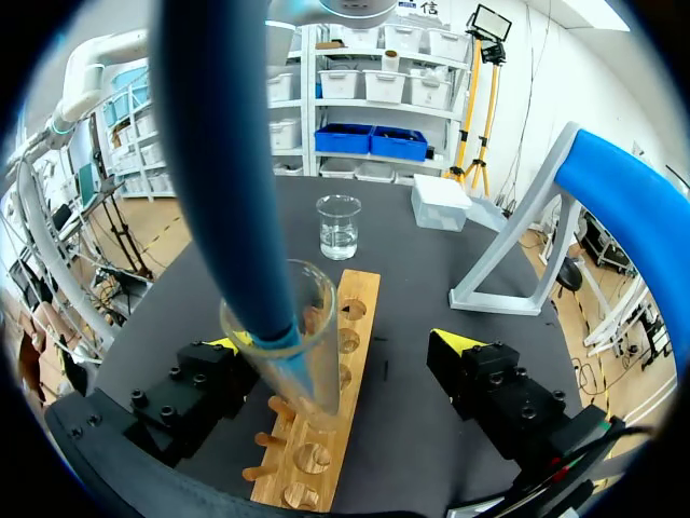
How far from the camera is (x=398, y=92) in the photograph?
4.079ft

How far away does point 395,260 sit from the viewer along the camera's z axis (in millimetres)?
360

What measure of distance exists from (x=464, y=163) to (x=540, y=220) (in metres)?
1.234

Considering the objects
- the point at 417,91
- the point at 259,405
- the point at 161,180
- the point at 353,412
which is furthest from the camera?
the point at 161,180

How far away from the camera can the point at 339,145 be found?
1575 millimetres

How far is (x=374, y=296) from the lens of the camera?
0.194 meters

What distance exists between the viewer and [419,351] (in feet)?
0.777

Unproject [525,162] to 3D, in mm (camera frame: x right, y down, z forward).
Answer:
(1896, -965, 1768)

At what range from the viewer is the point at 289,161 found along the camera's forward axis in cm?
204.6

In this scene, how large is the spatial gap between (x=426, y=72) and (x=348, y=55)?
64.4 cm

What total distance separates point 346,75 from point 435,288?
5.376 ft

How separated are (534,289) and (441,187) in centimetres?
28.1

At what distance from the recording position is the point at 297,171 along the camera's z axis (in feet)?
6.047

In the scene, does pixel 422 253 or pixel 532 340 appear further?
pixel 422 253

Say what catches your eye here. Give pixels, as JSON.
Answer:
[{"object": "glass tube", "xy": [307, 368]}, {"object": "pipette", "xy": [231, 194]}]

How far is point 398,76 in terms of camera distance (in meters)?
1.141

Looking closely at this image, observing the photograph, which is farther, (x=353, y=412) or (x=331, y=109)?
(x=331, y=109)

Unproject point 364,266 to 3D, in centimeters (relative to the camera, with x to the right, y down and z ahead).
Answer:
(2.3, 2.1, 34.7)
